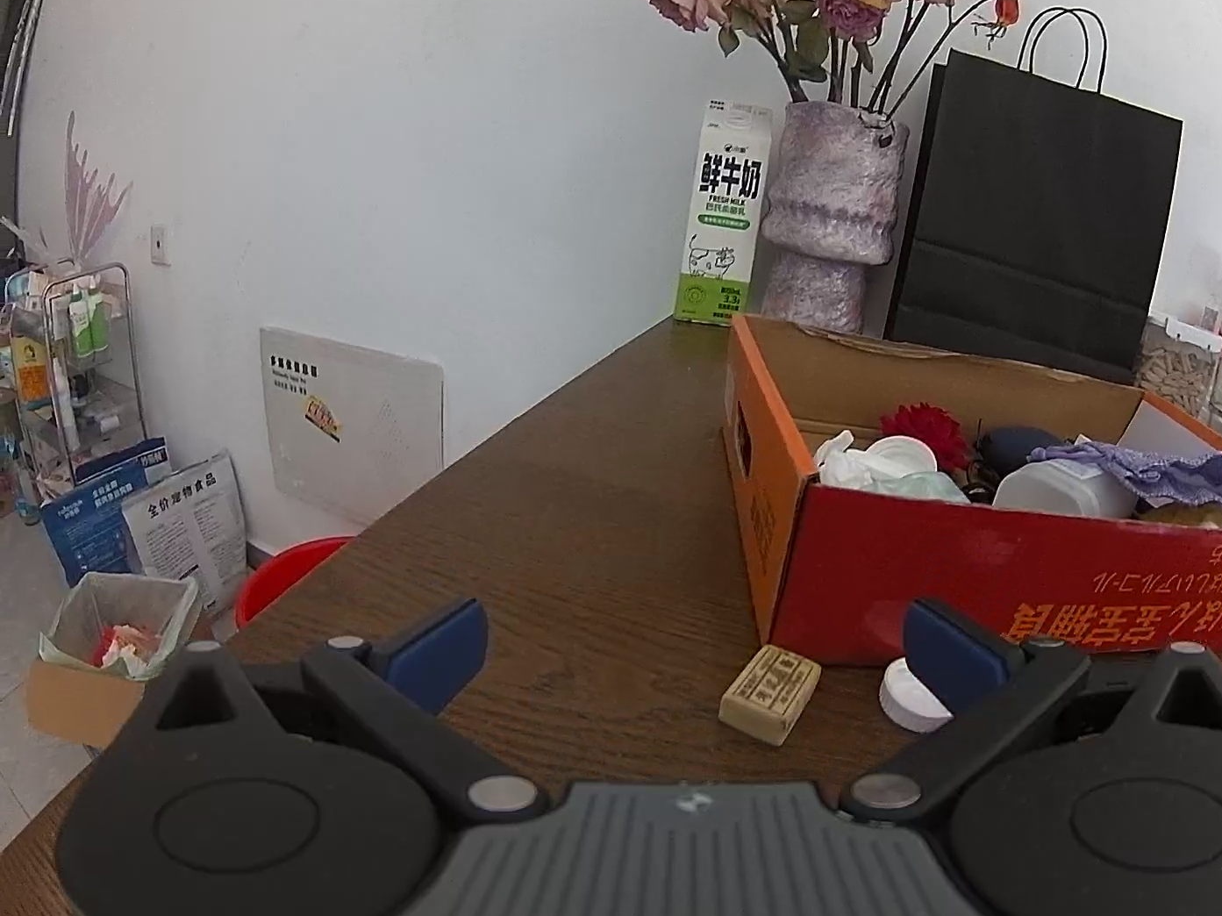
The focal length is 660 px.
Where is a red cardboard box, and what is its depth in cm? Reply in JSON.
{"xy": [1036, 583], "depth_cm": 20.2}
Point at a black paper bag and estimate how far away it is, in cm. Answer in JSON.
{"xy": [1036, 223], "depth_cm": 54.1}
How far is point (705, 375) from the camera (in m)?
0.51
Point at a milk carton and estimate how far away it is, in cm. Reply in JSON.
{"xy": [725, 214], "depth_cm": 62.7}
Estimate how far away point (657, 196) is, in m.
0.73
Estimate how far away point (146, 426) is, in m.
1.18
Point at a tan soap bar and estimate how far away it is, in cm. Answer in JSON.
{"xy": [773, 694], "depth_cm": 18.9}
